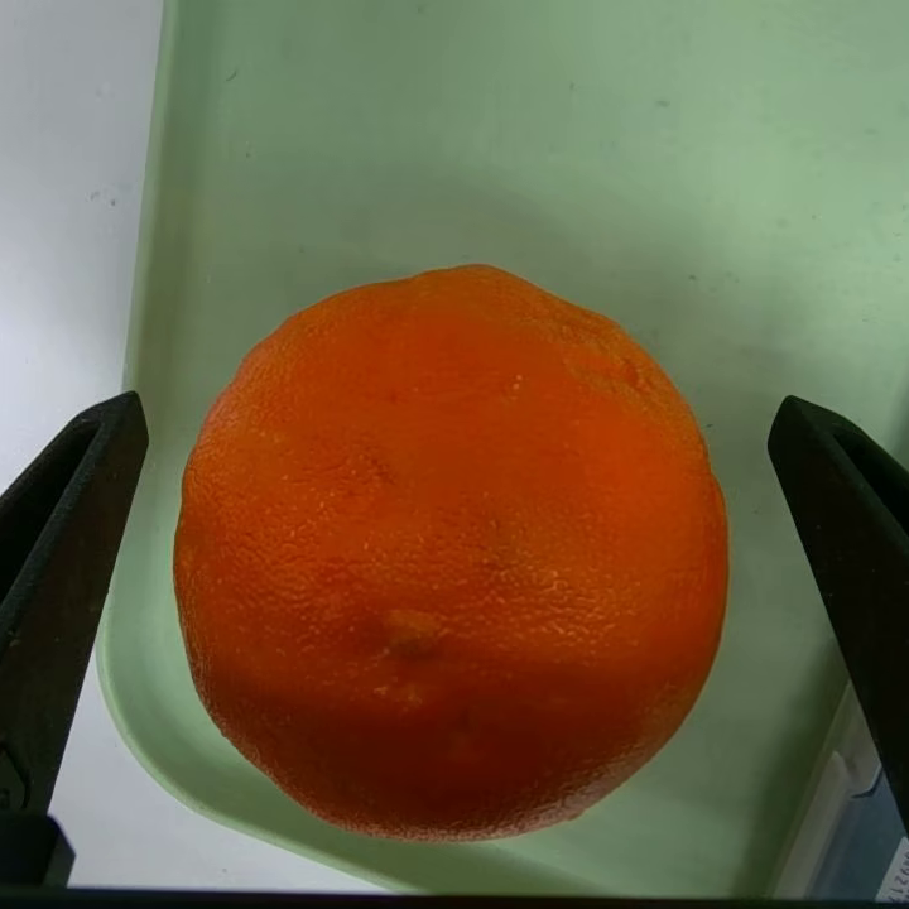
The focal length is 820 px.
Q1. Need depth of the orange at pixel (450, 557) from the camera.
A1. 0.079 m.

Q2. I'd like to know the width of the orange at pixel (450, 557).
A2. 0.062 m.

